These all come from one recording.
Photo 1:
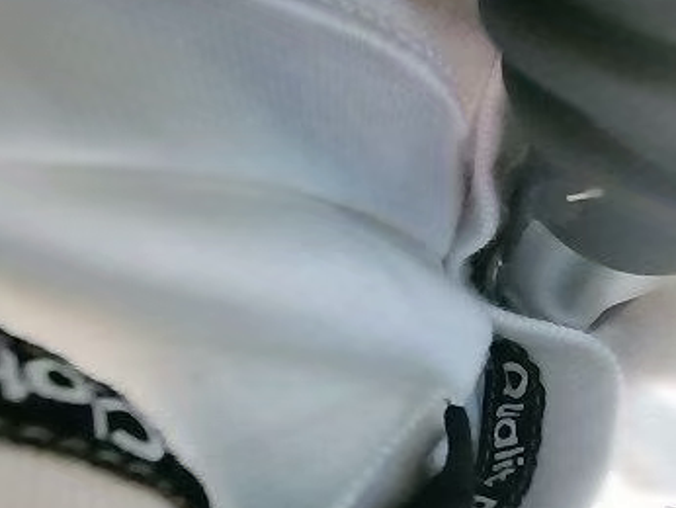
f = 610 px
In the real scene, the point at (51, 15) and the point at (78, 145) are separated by 2 cm, point to point.
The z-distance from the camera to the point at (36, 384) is 7 cm.
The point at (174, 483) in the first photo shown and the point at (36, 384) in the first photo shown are 2 cm apart.
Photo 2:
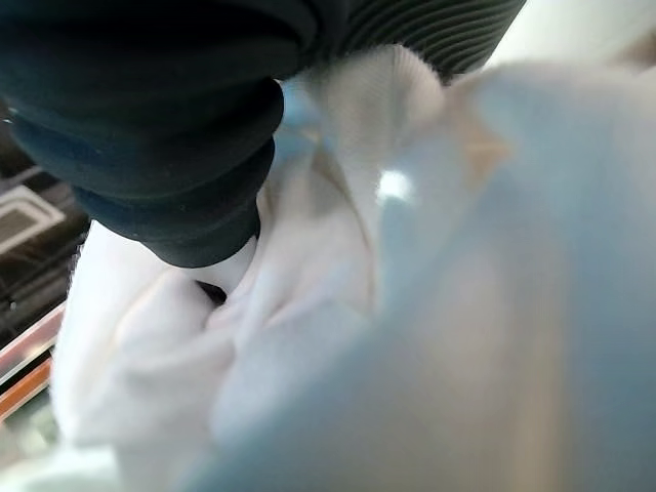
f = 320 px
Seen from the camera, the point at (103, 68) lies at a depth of 5 cm.
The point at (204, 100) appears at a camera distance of 7 cm.
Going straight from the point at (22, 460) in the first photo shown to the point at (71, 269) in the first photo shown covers 3 cm.
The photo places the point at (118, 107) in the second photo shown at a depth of 6 cm.
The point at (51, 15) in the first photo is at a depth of 8 cm.
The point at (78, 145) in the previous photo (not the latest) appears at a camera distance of 8 cm.
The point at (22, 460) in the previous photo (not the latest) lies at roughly 6 cm from the camera.
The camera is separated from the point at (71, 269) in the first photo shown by 8 cm.
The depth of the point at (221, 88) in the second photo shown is 7 cm.
